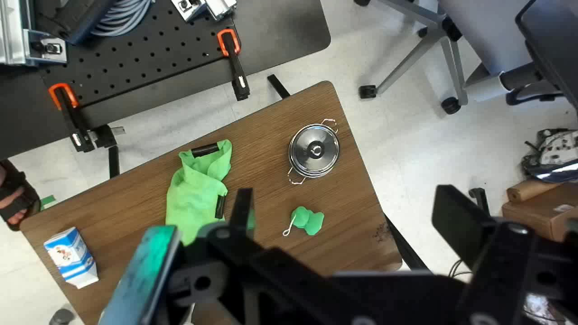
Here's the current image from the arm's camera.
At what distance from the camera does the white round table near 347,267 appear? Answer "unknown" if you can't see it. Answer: unknown
Find a green cloth. Give the pixel, then the depth in millimetres. Answer "unknown" if you can't see it. Answer: 199,186, 586 millimeters
Give a pixel on the wooden table, and its distance along the optical axis in millimetres. Answer "unknown" if you can't see it. Answer: 272,127, 642 millimeters
Which sits closer to the camera, the blue-white carton or the surface at 511,132, in this frame? Answer "unknown" if you can't see it. Answer: The blue-white carton
